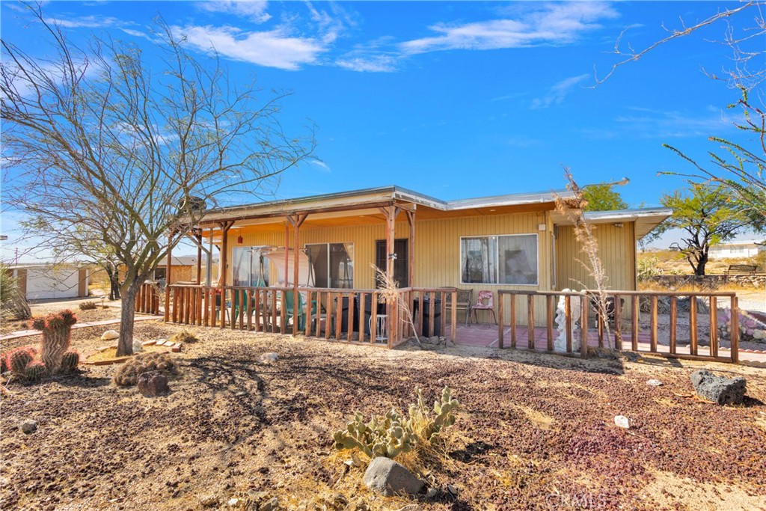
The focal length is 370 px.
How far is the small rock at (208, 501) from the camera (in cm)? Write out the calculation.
Endpoints: (198, 503), (219, 499)
Actual size ≈ 12.0 cm
Size in the image = √((219 - 198)² + (503 - 499)²) = 21 px
Distance from the camera = focal length · actual size / size in the image = 370 · 12.0 / 21 = 211.4 cm
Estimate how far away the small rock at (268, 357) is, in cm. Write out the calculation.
Endpoints: (257, 358), (279, 358)
Actual size ≈ 28.8 cm
Size in the image = 279 - 257 = 22 px
Distance from the camera = focal length · actual size / size in the image = 370 · 28.8 / 22 = 484.4 cm
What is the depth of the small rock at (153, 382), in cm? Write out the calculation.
Endpoints: (137, 385), (169, 385)
Actual size ≈ 31.9 cm
Size in the image = 169 - 137 = 32 px
Distance from the camera = focal length · actual size / size in the image = 370 · 31.9 / 32 = 368.8 cm
